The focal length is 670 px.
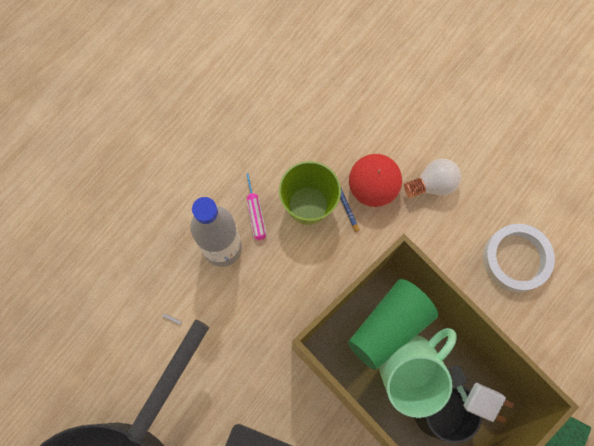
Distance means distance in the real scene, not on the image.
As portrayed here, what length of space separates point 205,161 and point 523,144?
20.23 inches

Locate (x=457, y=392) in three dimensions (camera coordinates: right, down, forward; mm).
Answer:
(231, 244, 962)

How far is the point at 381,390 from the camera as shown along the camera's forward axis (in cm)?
98.1

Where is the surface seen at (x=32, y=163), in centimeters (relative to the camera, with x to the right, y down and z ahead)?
(-42.1, -9.5, 106.1)

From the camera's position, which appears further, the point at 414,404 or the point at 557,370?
the point at 557,370

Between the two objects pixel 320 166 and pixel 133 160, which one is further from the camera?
pixel 133 160

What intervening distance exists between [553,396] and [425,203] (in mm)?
348

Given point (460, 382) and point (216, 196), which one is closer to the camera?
point (460, 382)

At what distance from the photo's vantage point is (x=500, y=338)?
33.17 inches

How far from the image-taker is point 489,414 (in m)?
0.86

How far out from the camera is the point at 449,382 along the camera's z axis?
32.29 inches

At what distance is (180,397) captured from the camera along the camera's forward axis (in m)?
0.98

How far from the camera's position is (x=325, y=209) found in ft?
3.43

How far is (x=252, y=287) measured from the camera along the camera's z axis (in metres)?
1.02

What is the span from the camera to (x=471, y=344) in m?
0.97

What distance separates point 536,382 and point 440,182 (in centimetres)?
31.9

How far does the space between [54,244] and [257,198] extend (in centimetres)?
32.1
